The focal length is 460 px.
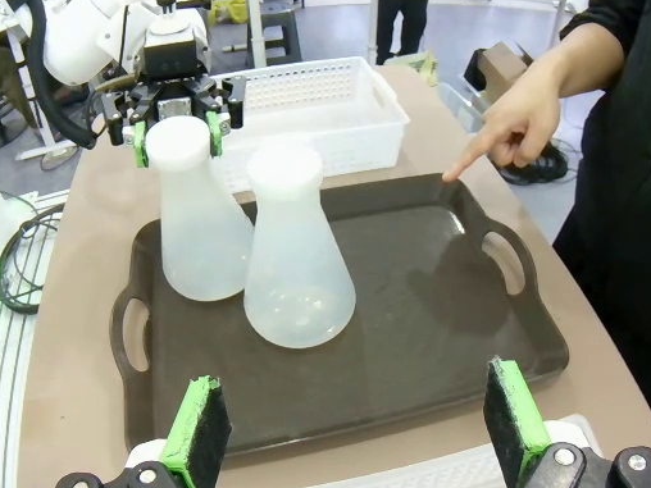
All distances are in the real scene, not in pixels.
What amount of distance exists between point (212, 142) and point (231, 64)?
3035 mm

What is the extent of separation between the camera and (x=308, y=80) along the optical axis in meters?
0.687

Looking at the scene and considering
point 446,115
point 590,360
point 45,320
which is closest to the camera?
point 590,360

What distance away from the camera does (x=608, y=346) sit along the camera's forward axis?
396mm

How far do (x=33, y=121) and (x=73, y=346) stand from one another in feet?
8.628

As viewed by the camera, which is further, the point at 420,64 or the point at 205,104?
the point at 420,64

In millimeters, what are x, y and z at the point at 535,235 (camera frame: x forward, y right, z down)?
(506, 245, -13)

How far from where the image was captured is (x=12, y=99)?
2200 millimetres

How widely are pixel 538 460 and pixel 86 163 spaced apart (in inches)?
28.63

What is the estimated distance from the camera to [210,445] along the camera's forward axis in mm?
126

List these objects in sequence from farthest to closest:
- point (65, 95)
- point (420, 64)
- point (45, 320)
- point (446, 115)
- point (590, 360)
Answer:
point (65, 95)
point (420, 64)
point (446, 115)
point (45, 320)
point (590, 360)

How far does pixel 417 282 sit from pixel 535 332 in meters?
0.129

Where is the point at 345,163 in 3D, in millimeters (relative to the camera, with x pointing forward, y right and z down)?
(581, 25, -102)

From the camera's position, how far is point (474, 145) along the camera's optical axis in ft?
1.521

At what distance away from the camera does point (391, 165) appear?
60.3cm

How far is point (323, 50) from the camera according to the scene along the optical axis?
321.8cm

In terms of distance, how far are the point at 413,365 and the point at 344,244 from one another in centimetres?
16.3

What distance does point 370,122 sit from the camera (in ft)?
2.239

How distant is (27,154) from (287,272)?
2.762 metres

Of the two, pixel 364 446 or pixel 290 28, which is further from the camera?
pixel 290 28

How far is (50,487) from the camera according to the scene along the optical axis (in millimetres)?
319

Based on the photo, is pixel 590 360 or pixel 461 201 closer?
pixel 590 360

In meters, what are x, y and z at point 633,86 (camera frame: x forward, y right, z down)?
(0.392, 0.319, -0.172)
